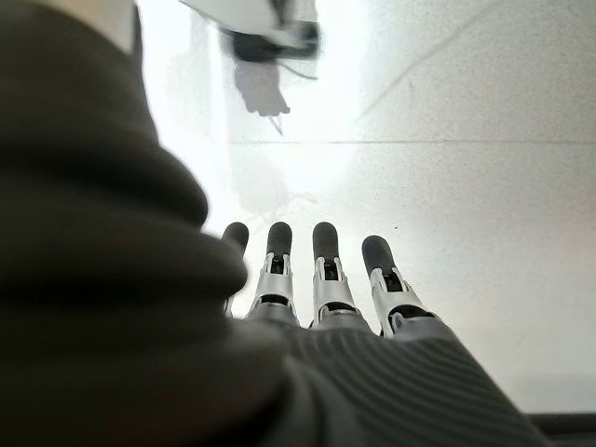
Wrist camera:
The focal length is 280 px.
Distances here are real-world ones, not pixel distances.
Find the distance between the spot at pixel (x=494, y=204) and the spot at pixel (x=471, y=200). 4.8 cm
Along the viewing direction, how far away is the spot at pixel (x=548, y=83)? Around 48.8 cm.
Please compute the straight-line distance between the spot at pixel (x=308, y=150) and the spot at pixel (x=177, y=56). Approximately 30.9 cm.
